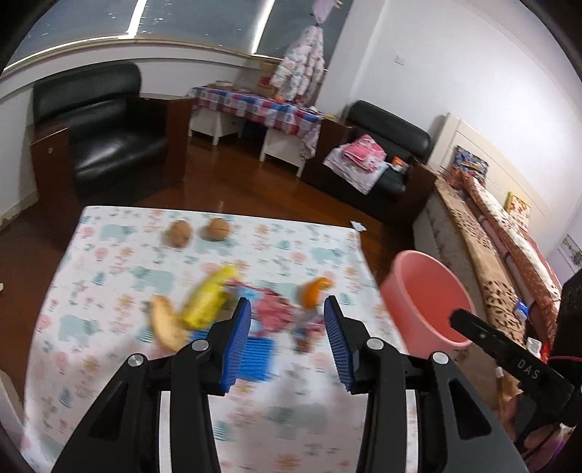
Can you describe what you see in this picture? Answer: I see a room with a table covered in a floral cloth, scattered with small items and crumpled fabric, with armchairs, a round tub and a bed or couch around it.
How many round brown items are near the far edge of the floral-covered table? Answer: There are two round brown items near the far edge.
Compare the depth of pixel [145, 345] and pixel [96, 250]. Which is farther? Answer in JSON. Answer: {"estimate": "pixel [96, 250]"}
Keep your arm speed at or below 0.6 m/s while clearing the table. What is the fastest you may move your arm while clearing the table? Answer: I may move my arm at up to 0.6 m/s.
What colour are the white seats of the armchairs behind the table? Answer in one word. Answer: Black
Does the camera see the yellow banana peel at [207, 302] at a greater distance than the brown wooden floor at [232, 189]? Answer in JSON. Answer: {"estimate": false}
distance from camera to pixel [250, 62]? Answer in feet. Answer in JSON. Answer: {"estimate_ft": 6}
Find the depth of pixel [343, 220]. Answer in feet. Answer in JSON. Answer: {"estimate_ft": 5}
